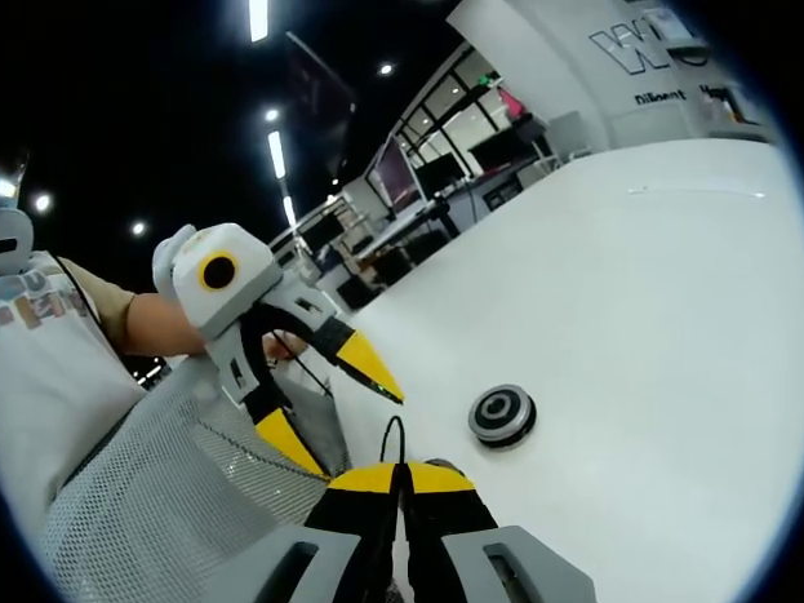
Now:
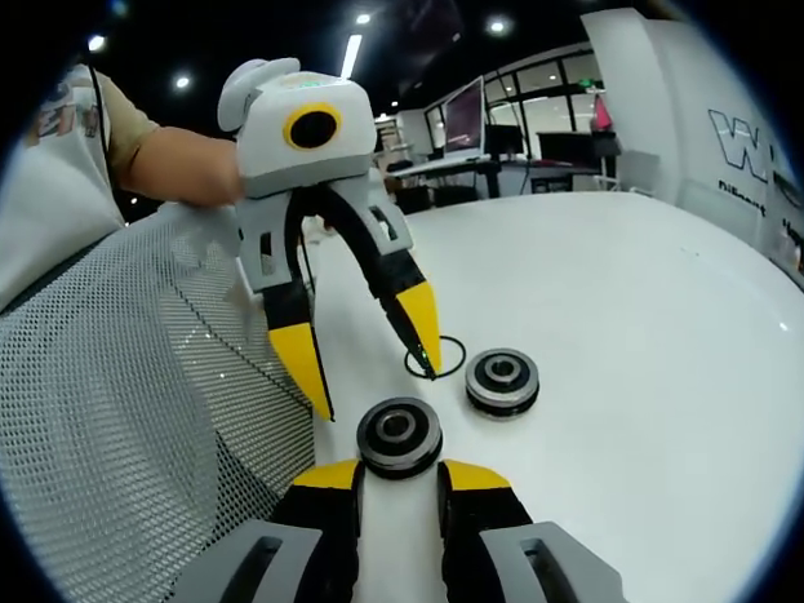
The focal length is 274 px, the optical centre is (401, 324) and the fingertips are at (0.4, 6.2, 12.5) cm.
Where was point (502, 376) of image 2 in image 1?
[498, 412]
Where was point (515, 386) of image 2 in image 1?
[512, 416]
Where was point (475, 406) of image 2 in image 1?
[485, 444]
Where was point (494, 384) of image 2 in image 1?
[494, 422]
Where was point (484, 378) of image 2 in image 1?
[484, 421]
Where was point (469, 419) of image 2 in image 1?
[483, 456]
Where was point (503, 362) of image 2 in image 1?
[496, 400]
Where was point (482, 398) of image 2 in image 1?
[487, 437]
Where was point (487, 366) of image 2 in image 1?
[483, 410]
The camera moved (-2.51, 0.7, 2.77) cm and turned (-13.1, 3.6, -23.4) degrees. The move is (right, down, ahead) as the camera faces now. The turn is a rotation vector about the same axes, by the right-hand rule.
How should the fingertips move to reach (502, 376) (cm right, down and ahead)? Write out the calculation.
In image 1: (498, 412)
Lens distortion: small
Without the rotation = (498, 412) rotated by (13.1, -3.6, 23.4) degrees = (447, 372)
Parallax in x = 447 - 502 = -55 px
Pixels from centre = 447 - 401 = 46 px
Depth = (focal length · move right - pixels from centre · move ahead) / parallax = (274 · (-2.51) - 46 · 2.77) / (-55) = (-687.74 - 127.42) / (-55) = -815.16 / (-55) = 14.8 cm
Right of the camera ≈ 5.8 cm
Down from the camera ≈ 3.0 cm
Offset = (right, down, depth) - fingertips = (5.8, 3.0, 14.8) - (0.4, 6.2, 12.5) = (5.4, -3.2, 2.3) cm
Would the fingertips close on that exact spot? no
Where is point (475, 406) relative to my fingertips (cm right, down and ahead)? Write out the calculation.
In image 1: (485, 444)
Lens distortion: small
Without the rotation = (485, 444) rotated by (13.1, -3.6, 23.4) degrees = (424, 393)
Parallax in x = 424 - 475 = -51 px
Pixels from centre = 424 - 401 = 23 px
Depth = (focal length · move right - pixels from centre · move ahead) / parallax = (274 · (-2.51) - 23 · 2.77) / (-51) = (-687.74 - 63.71) / (-51) = -751.45 / (-51) = 14.7 cm
Right of the camera ≈ 4.2 cm
Down from the camera ≈ 4.7 cm
Offset = (right, down, depth) - fingertips = (4.2, 4.7, 14.7) - (0.4, 6.2, 12.5) = (3.8, -1.5, 2.2) cm
Would the fingertips close on that exact spot? no
